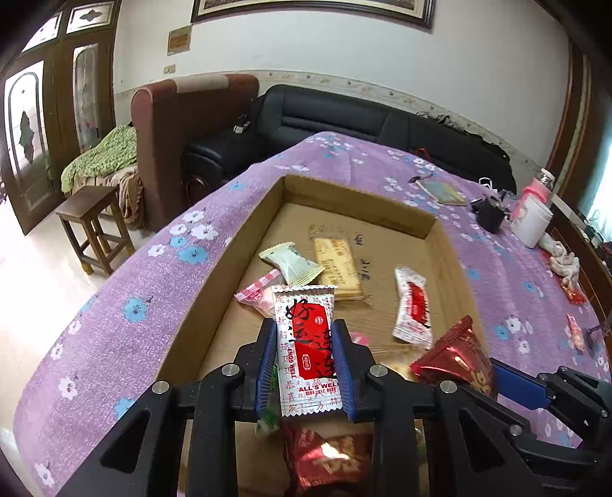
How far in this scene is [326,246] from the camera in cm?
21.9

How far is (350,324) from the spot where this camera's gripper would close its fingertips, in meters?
0.06

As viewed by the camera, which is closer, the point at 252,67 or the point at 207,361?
the point at 207,361

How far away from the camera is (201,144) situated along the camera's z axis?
1052 millimetres

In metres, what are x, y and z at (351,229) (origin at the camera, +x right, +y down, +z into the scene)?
(0.056, -0.039, 0.265)

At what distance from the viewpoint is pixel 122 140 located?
4.854 ft

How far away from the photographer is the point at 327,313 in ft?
0.41

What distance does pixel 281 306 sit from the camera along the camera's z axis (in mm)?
126

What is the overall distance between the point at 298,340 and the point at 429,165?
0.61 m

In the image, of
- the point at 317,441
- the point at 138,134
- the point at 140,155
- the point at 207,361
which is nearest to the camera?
the point at 317,441

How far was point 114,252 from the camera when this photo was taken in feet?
3.20

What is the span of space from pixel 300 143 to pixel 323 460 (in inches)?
21.47

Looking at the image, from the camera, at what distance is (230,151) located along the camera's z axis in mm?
1076

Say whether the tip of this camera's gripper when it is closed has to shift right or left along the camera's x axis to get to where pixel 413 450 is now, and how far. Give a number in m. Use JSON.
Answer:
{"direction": "right", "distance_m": 0.029}

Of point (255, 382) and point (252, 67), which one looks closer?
point (255, 382)

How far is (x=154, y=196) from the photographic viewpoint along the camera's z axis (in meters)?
1.08

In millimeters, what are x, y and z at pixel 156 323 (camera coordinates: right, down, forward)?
(-109, 44, 147)

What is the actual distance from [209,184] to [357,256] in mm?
1125

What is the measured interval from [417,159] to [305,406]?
643mm

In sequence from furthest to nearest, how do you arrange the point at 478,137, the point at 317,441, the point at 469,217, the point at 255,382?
the point at 478,137
the point at 469,217
the point at 317,441
the point at 255,382

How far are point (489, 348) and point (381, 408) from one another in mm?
203

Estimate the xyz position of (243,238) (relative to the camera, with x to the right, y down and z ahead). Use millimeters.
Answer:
(-49, -21, 192)

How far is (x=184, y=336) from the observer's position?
119 millimetres

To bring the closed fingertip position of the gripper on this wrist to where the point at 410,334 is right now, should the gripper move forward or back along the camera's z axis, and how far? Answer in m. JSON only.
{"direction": "forward", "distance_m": 0.032}

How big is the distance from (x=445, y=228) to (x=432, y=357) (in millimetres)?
274

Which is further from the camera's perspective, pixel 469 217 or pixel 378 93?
pixel 378 93

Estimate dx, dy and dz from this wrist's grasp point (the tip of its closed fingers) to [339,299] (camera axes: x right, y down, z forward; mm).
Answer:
(30, -6, 54)
